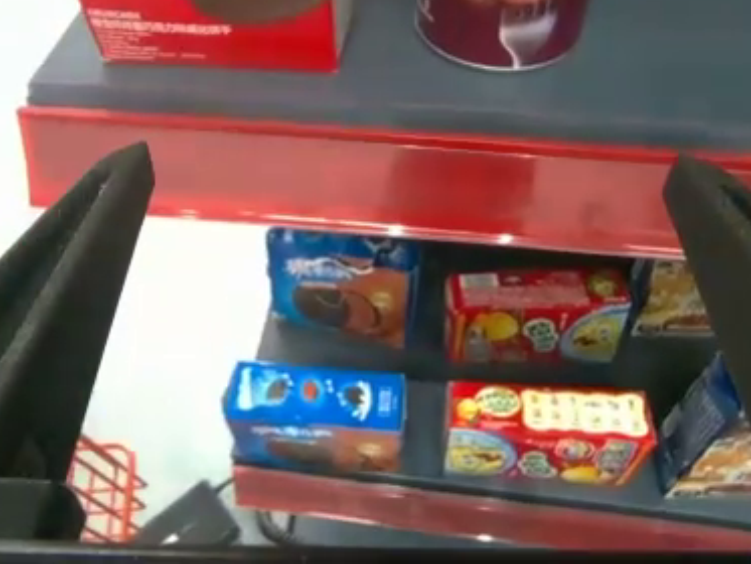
Which way should the camera pan to bring the orange box at column 564, row 434 to the centre of the view, left or right?
A) left B) right

B) right

If the two vertical halves of the frame changed places, would the orange box at column 564, row 434 be found to the right of the centre line?
A) no B) yes

A) no

